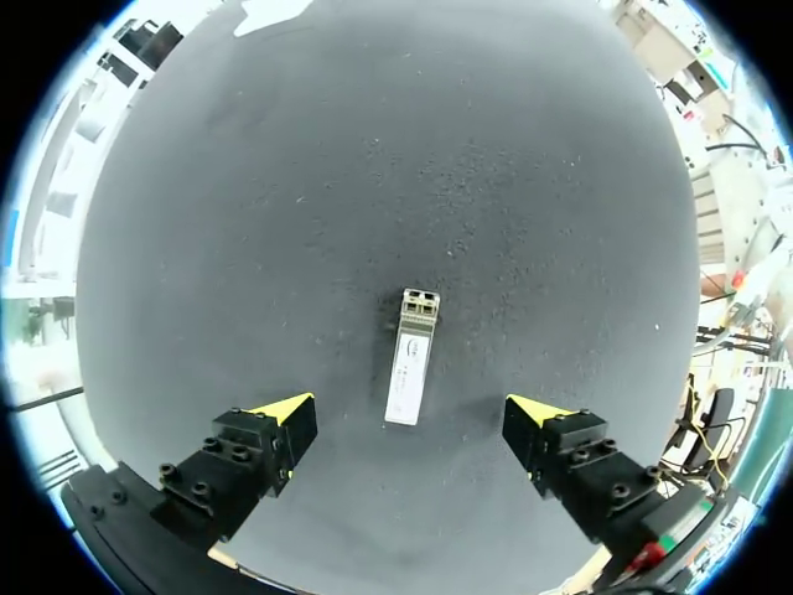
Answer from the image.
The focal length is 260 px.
* **measured depth of the slim silver metal optical module:** 9.8 cm
* **the slim silver metal optical module measured width:** 1.2 cm
